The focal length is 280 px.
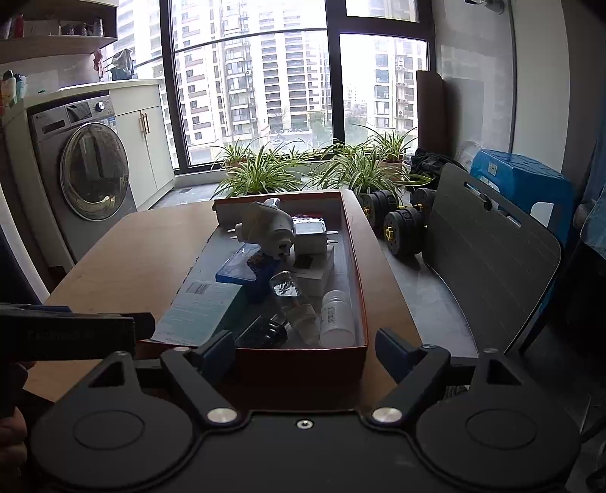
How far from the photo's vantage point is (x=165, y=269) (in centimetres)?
38.9

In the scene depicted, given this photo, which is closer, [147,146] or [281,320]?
[281,320]

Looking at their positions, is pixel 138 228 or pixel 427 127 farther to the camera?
pixel 427 127

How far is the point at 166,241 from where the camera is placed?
1.535 feet

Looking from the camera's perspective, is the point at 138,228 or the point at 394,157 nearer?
the point at 138,228

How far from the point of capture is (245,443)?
0.048m

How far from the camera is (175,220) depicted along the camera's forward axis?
1.786 feet

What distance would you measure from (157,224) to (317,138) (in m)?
1.600

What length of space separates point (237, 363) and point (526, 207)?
2.431ft

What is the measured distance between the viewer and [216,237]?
1.481ft

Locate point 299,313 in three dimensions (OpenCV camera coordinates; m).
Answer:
(-0.003, 0.044, 0.262)

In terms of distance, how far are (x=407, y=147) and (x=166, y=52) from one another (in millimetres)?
1854

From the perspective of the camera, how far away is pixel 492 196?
0.599 m

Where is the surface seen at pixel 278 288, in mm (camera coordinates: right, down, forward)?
(-24, 21, 275)

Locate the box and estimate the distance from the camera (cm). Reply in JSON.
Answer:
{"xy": [303, 364], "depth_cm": 21.2}

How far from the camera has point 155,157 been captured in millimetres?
1641

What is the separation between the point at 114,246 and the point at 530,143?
1.407 metres

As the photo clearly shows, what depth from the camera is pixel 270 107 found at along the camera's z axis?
1.735 meters
